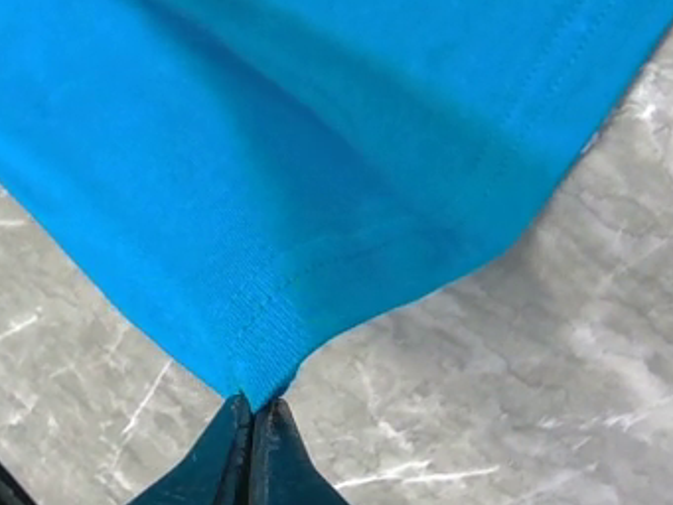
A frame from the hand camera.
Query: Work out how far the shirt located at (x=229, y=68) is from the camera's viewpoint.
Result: 0.232 meters
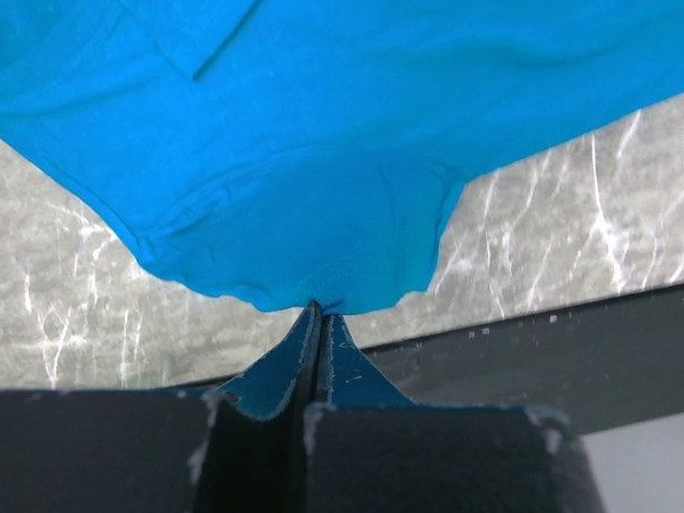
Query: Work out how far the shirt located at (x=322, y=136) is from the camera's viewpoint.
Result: 0.281 meters
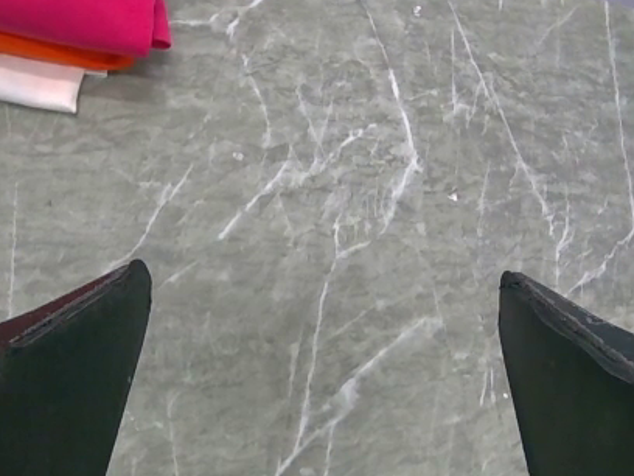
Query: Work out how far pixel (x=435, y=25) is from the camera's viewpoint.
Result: 0.568 meters
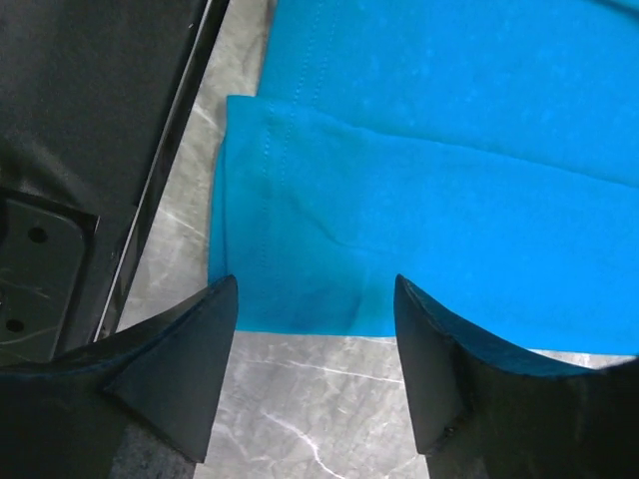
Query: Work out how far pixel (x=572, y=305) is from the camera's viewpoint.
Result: 0.210 meters
